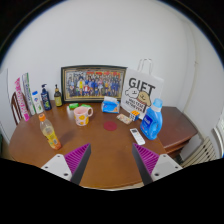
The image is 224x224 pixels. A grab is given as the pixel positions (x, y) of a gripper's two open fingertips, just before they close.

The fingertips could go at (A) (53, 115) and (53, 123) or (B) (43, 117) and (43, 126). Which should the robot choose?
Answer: B

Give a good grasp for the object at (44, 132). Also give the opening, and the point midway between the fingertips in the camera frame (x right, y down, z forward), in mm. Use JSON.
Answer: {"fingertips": [[37, 124], [50, 119]], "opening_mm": 68, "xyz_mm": [-289, 46, 279]}

